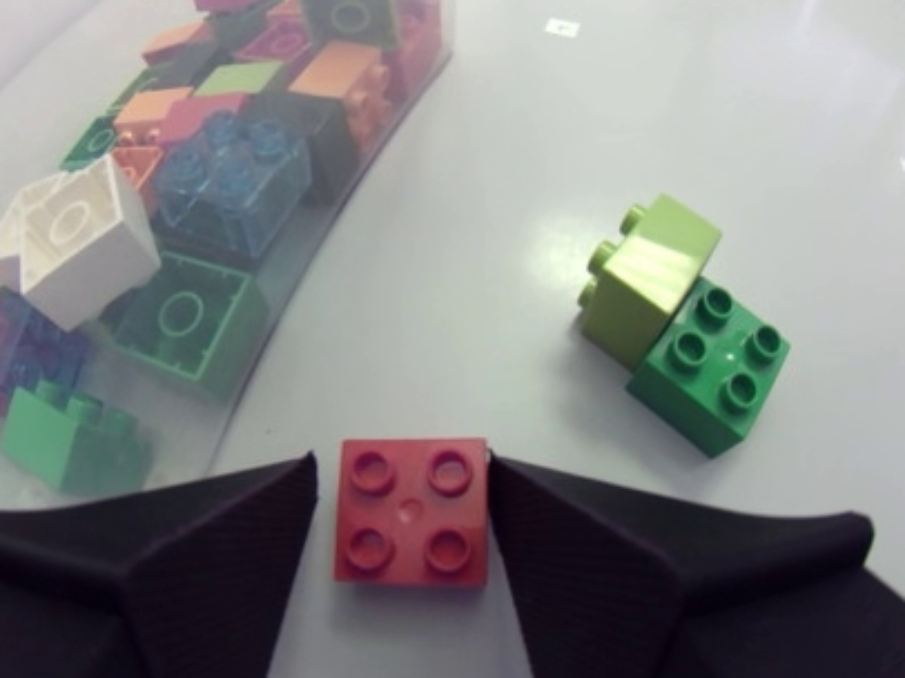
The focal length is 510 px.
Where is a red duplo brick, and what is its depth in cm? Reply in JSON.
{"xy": [415, 514], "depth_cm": 10.1}
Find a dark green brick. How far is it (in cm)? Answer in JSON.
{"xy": [712, 366], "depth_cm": 10.1}
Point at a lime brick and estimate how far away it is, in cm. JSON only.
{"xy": [649, 279], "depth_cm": 10.1}
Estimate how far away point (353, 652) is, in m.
0.103
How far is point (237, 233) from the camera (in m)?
0.110
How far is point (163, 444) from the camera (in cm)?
10.6
